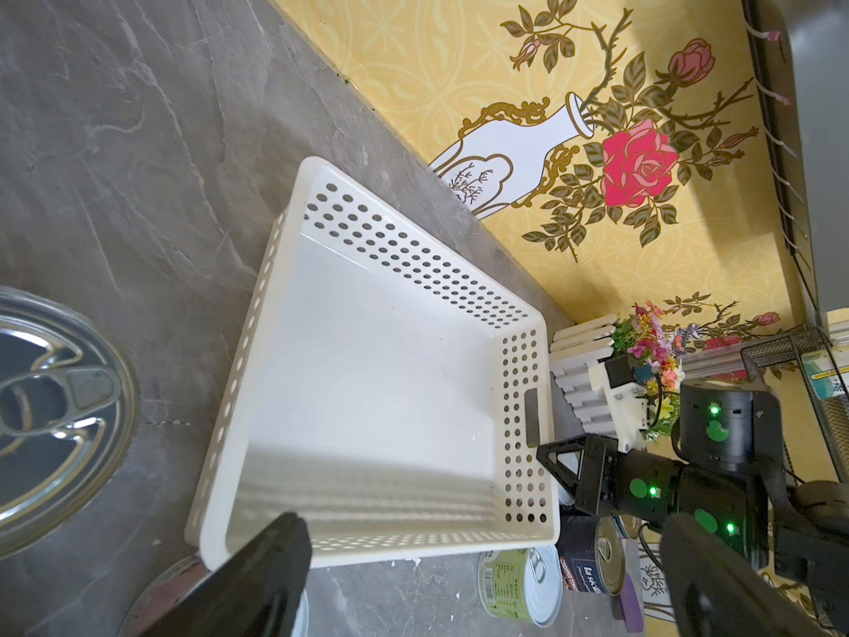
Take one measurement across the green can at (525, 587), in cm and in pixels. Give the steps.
Actual span ~ 9.2 cm
Endpoints: (479, 593), (562, 584)
Span in pixels = sqrt((562 - 479)**2 + (593 - 584)**2) = 83 px
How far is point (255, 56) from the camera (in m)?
0.359
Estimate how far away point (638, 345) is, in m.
0.571
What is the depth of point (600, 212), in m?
0.597
